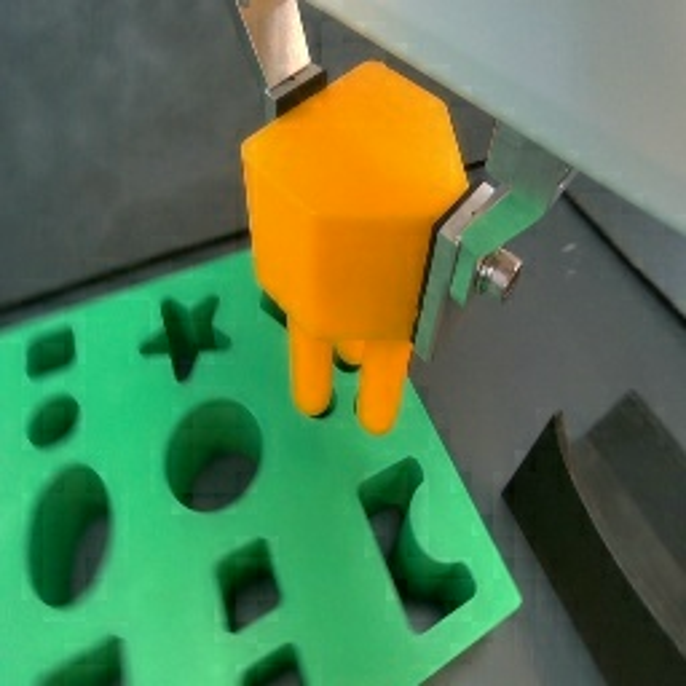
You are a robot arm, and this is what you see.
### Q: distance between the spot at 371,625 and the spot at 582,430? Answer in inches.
8.5 inches

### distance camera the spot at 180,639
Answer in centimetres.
18.6 centimetres

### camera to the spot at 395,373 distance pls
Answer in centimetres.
16.5 centimetres

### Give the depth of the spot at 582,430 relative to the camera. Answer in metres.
0.316 metres

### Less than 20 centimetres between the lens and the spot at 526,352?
nope

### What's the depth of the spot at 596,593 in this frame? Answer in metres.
0.227 metres

